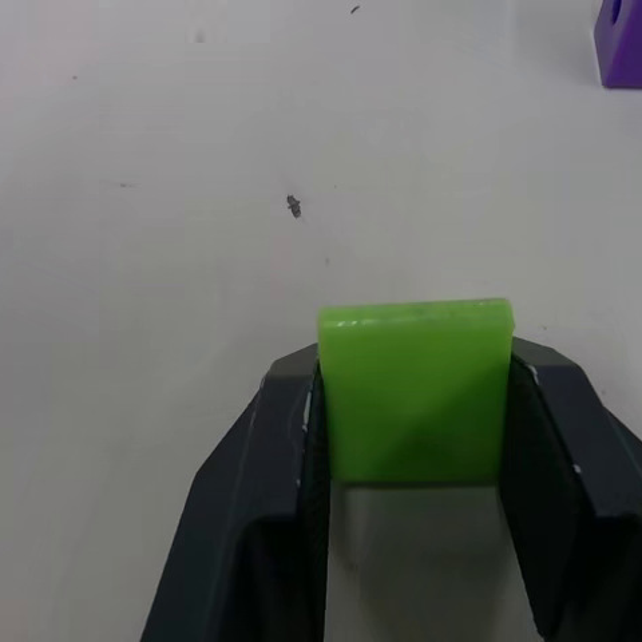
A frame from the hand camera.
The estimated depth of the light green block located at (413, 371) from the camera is 8 cm.
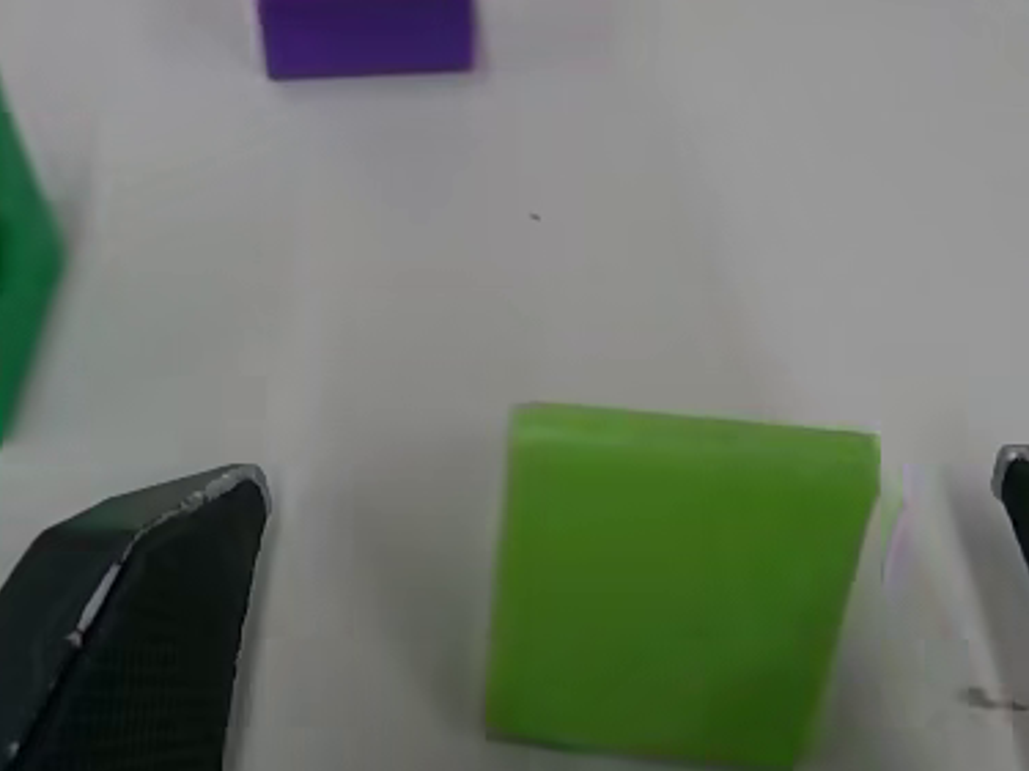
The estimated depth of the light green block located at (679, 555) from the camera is 9 cm.
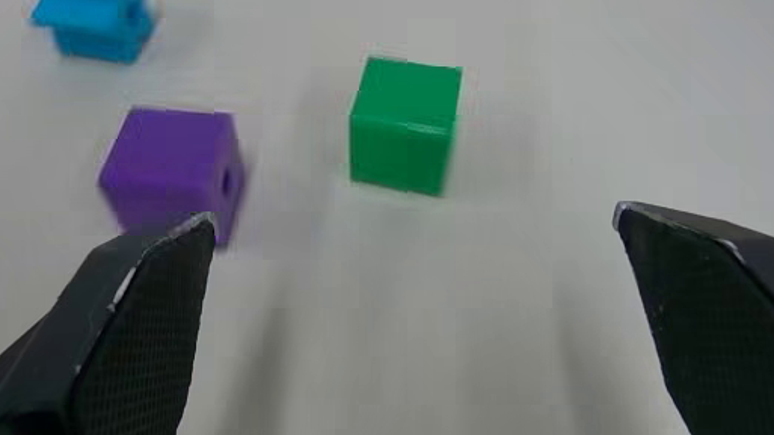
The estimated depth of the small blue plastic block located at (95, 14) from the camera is 21 cm.
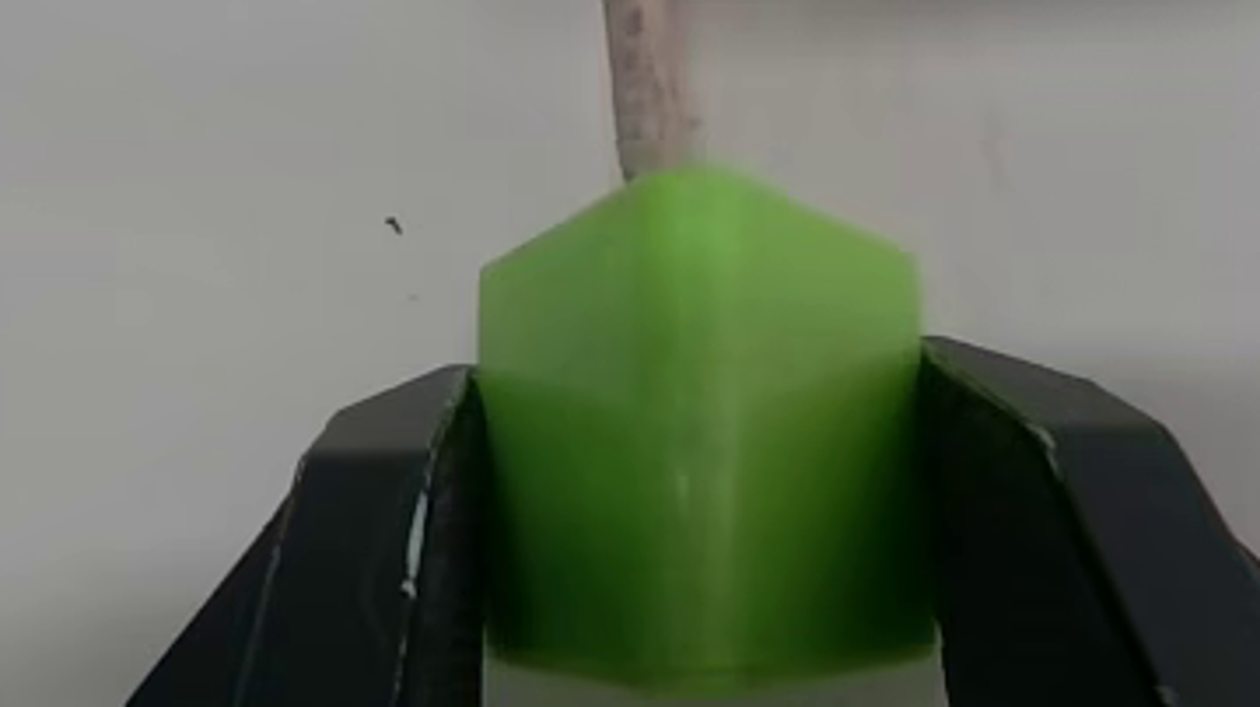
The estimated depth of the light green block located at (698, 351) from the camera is 8 cm.
